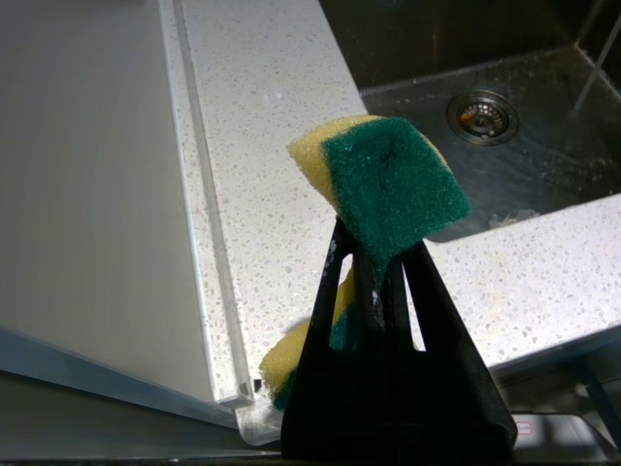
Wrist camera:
How far are the spot at pixel 352,22 and the spot at pixel 261,236 from each other? Use millimetres. Just the number.
407

Is distance camera to the spot at pixel 508,75 smaller than 400 mm? Answer yes or no.
no

Is the speckled white counter at 568,259 at less than 100 mm from the camera? Answer yes or no.
no

